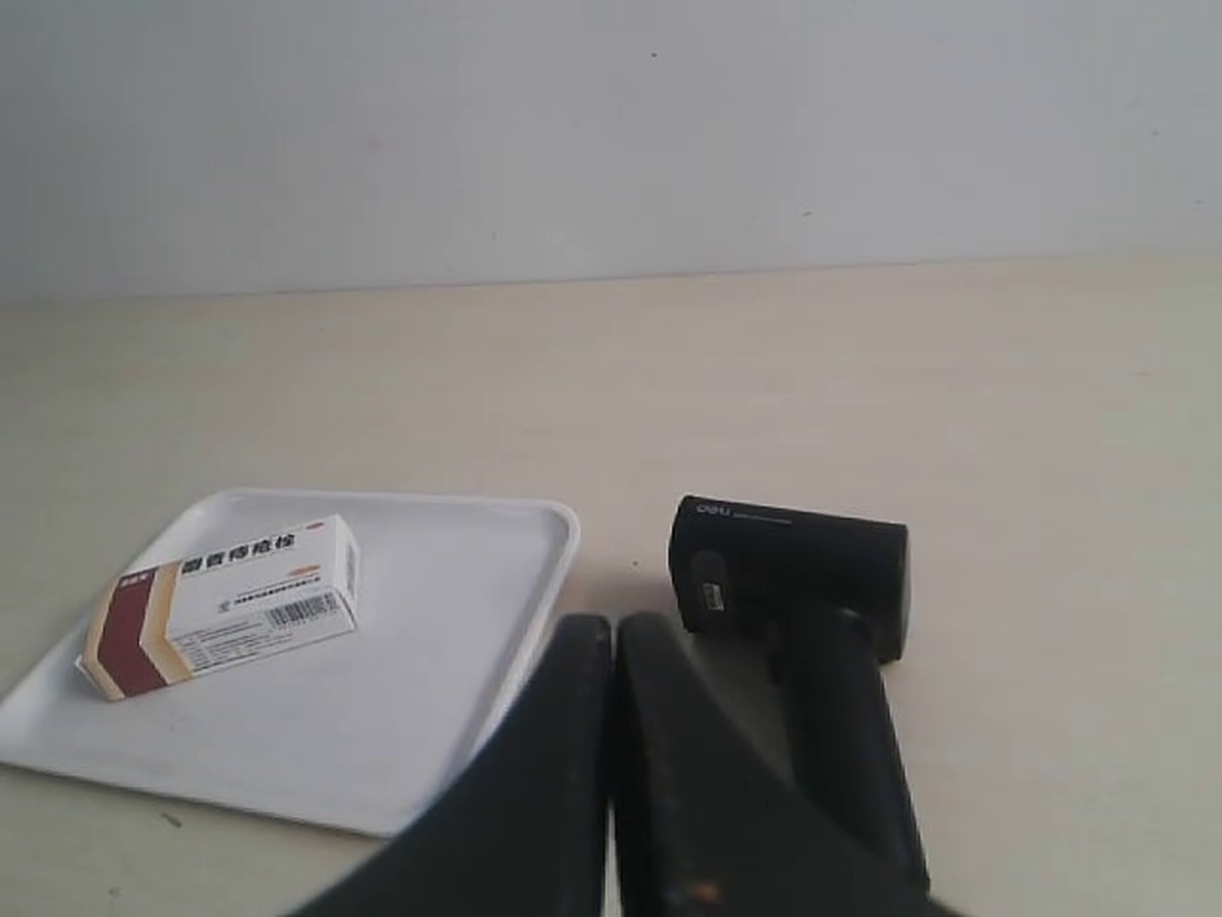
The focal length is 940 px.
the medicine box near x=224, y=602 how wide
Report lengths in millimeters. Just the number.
61
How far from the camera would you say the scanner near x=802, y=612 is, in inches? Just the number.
14.2
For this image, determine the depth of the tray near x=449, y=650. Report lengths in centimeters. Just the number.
43.3
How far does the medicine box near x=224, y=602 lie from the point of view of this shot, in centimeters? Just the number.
44.4
